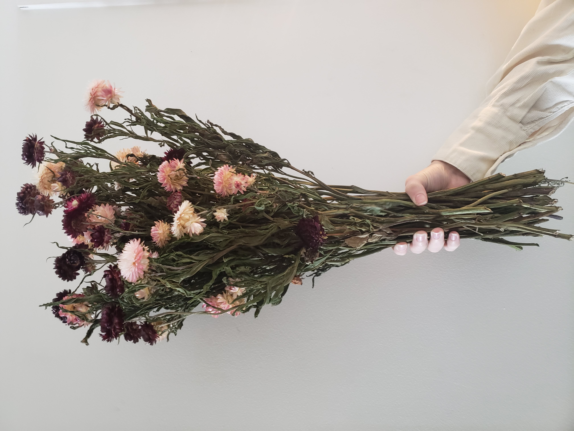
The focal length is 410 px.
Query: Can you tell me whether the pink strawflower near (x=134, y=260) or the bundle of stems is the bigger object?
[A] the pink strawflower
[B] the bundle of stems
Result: B
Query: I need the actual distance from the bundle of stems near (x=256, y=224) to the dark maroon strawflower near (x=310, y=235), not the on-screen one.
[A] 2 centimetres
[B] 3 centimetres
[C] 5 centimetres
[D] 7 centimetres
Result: D
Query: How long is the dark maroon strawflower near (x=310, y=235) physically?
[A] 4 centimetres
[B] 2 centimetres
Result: A
